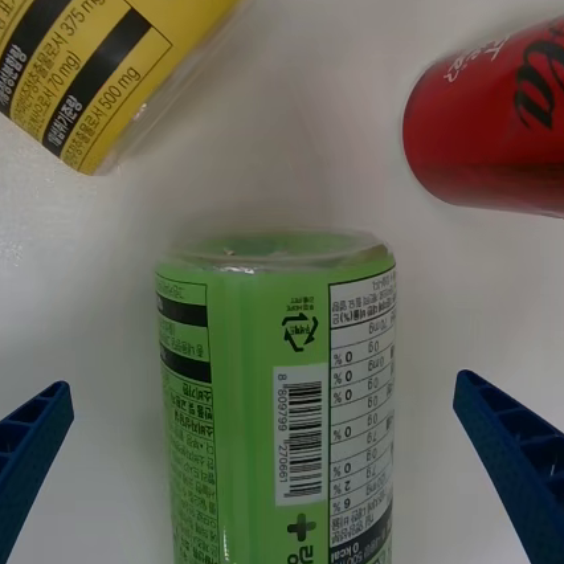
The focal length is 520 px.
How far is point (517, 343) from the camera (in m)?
0.202
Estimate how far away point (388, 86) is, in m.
0.175
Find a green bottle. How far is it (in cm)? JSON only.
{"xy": [281, 438], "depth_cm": 11.5}
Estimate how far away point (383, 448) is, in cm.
12.9
